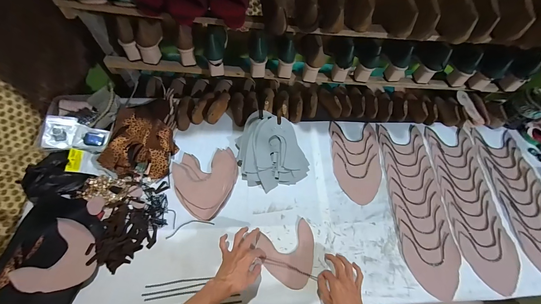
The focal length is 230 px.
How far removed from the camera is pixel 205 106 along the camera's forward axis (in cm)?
79.0

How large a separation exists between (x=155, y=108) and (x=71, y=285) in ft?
1.725

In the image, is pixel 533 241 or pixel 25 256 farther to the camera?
pixel 533 241

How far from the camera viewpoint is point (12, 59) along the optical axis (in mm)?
653

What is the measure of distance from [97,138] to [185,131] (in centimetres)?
25.9

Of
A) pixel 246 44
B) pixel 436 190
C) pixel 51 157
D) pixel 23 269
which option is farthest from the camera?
pixel 246 44

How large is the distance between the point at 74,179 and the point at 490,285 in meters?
1.200

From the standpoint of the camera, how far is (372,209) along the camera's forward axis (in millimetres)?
714

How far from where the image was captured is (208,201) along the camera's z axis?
2.219ft

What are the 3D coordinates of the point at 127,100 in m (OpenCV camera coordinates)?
(-0.513, -0.186, 0.816)

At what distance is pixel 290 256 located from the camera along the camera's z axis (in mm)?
636

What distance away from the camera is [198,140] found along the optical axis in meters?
0.780

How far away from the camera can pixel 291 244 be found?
649 millimetres

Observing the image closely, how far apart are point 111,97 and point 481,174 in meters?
1.260

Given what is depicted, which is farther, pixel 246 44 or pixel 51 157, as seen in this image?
pixel 246 44

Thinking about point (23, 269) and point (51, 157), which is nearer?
point (23, 269)

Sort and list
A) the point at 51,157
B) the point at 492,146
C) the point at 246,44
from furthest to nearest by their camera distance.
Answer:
the point at 246,44
the point at 492,146
the point at 51,157

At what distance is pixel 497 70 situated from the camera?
746mm

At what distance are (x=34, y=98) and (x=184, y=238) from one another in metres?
0.670

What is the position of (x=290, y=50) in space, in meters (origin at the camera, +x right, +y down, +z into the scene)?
(0.063, -0.315, 0.704)

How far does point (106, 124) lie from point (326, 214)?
74.2cm

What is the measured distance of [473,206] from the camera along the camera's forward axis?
28.79 inches

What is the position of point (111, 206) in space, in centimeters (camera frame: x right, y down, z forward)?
(-45.6, 15.8, 65.3)
